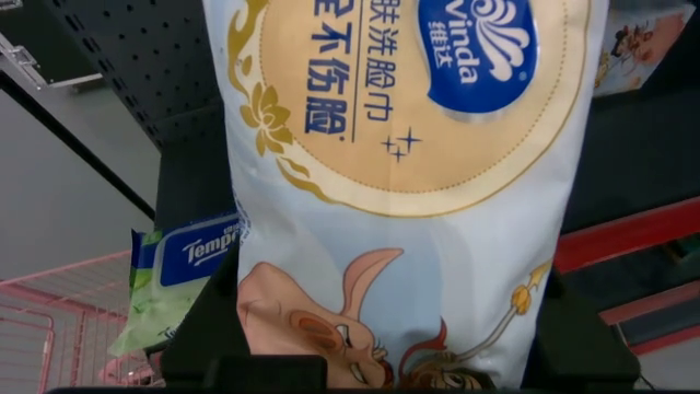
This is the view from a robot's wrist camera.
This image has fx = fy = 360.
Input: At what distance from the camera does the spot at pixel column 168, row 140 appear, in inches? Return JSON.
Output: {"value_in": 20.3}
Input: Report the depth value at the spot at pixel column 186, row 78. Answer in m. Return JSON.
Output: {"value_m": 0.458}
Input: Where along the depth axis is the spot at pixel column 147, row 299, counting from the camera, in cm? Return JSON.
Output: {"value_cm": 30.4}
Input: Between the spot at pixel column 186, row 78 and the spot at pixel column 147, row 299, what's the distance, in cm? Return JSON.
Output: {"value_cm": 28.6}
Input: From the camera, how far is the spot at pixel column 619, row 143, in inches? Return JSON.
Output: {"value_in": 16.4}
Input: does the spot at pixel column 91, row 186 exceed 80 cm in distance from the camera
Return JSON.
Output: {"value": true}
